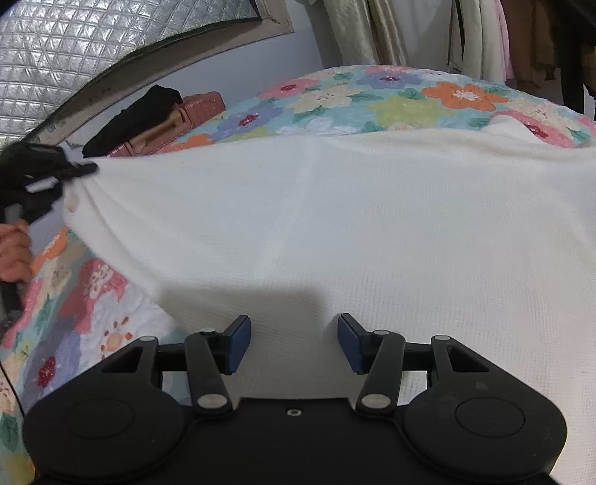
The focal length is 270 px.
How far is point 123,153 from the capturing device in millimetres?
580

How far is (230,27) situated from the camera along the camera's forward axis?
79.8 cm

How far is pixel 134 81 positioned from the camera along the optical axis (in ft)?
2.32

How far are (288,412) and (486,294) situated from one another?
0.497 feet

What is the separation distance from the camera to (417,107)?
1.249ft

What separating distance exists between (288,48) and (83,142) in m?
0.94

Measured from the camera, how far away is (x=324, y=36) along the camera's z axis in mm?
1015

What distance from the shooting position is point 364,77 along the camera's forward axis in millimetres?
553

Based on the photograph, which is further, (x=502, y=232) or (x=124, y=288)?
(x=124, y=288)

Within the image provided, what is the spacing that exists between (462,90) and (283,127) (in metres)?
0.39

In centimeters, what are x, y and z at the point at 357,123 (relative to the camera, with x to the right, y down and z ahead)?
(10.0, -20.7, 37.8)

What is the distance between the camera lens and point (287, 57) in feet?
3.31

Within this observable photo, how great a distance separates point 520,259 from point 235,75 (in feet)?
3.75

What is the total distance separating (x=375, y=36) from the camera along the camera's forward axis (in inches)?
34.07

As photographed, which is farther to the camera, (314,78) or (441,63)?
(441,63)

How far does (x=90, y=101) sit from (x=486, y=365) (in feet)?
3.58

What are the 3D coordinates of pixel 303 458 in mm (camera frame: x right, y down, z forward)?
(2, 36, 42)

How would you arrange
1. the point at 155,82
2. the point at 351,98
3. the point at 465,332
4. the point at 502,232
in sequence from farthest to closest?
the point at 155,82 → the point at 351,98 → the point at 502,232 → the point at 465,332

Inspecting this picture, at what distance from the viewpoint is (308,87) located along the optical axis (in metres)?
0.59

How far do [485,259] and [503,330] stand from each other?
49 millimetres

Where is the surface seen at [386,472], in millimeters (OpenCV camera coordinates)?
(17, 38, 37)

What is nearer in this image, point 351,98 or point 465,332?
point 465,332

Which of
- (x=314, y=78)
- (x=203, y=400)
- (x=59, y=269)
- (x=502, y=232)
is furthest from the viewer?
(x=314, y=78)
